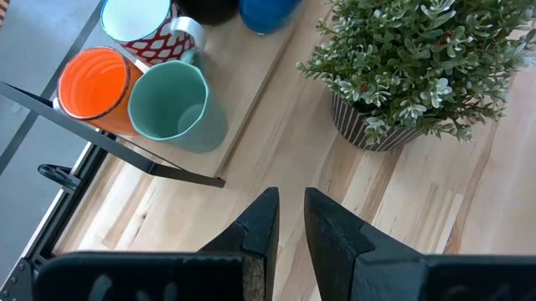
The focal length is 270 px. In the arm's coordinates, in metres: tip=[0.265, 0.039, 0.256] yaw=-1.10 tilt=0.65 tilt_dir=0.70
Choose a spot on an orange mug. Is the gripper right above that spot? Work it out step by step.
Orange mug: at (99, 76)
Going straight down, the gripper lands at: (312, 222)
Offset right in the image ~ -0.231 m
Offset up in the image ~ 0.158 m
Image right, in the arm's axes = (cos(yaw), sin(yaw)) = (cos(-1.10), sin(-1.10)) = (0.454, -0.891)
Image up, in the arm's axes = (-sin(yaw), cos(yaw)) = (0.891, 0.454)
Move = offset right * image right + offset up * image up = -0.231 * (0.454, -0.891) + 0.158 * (0.891, 0.454) = (0.036, 0.278) m
Target = tip + move = (0.265, 0.039) + (0.036, 0.278) = (0.301, 0.317) m
Length of the move = sqrt(0.036**2 + 0.278**2) = 0.280 m
Lined up (within 0.02 m)? 0.280 >= 0.02, so no
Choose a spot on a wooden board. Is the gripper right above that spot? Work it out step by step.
Wooden board: at (444, 191)
Going straight down, the gripper lands at: (312, 222)
Offset right in the image ~ 0.170 m
Offset up in the image ~ 0.036 m
Image right, in the arm's axes = (cos(yaw), sin(yaw)) = (cos(-1.10), sin(-1.10)) = (0.454, -0.891)
Image up, in the arm's axes = (-sin(yaw), cos(yaw)) = (0.891, 0.454)
Move = offset right * image right + offset up * image up = 0.170 * (0.454, -0.891) + 0.036 * (0.891, 0.454) = (0.109, -0.135) m
Target = tip + move = (0.265, 0.039) + (0.109, -0.135) = (0.374, -0.096) m
Length of the move = sqrt(0.109**2 + (-0.135)**2) = 0.174 m
Lined up (within 0.02 m)? 0.174 >= 0.02, so no
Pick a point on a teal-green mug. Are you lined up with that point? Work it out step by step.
Teal-green mug: at (176, 113)
Going straight down, the gripper lands at: (312, 222)
Offset right in the image ~ -0.167 m
Offset up in the image ~ 0.135 m
Image right, in the arm's axes = (cos(yaw), sin(yaw)) = (cos(-1.10), sin(-1.10)) = (0.454, -0.891)
Image up, in the arm's axes = (-sin(yaw), cos(yaw)) = (0.891, 0.454)
Move = offset right * image right + offset up * image up = -0.167 * (0.454, -0.891) + 0.135 * (0.891, 0.454) = (0.044, 0.210) m
Target = tip + move = (0.265, 0.039) + (0.044, 0.210) = (0.309, 0.249) m
Length of the move = sqrt(0.044**2 + 0.210**2) = 0.215 m
Lined up (within 0.02 m)? 0.215 >= 0.02, so no
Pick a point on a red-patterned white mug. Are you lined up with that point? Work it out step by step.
Red-patterned white mug: at (146, 25)
Going straight down, the gripper lands at: (312, 222)
Offset right in the image ~ -0.165 m
Offset up in the image ~ 0.202 m
Image right, in the arm's axes = (cos(yaw), sin(yaw)) = (cos(-1.10), sin(-1.10)) = (0.454, -0.891)
Image up, in the arm's axes = (-sin(yaw), cos(yaw)) = (0.891, 0.454)
Move = offset right * image right + offset up * image up = -0.165 * (0.454, -0.891) + 0.202 * (0.891, 0.454) = (0.105, 0.239) m
Target = tip + move = (0.265, 0.039) + (0.105, 0.239) = (0.370, 0.278) m
Length of the move = sqrt(0.105**2 + 0.239**2) = 0.261 m
Lined up (within 0.02 m)? 0.261 >= 0.02, so no
